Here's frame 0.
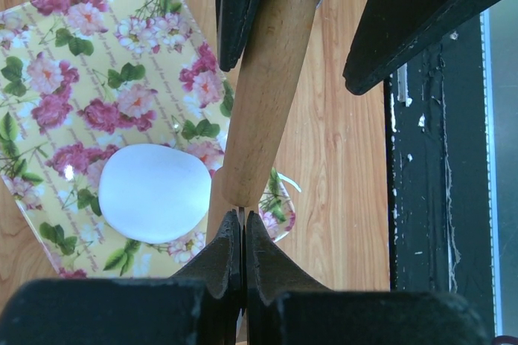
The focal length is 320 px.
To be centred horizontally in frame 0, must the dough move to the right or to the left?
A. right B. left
A
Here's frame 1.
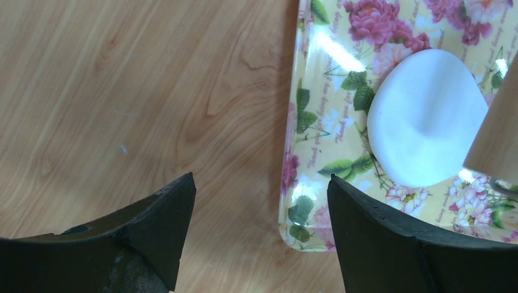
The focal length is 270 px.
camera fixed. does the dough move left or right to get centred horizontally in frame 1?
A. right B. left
B
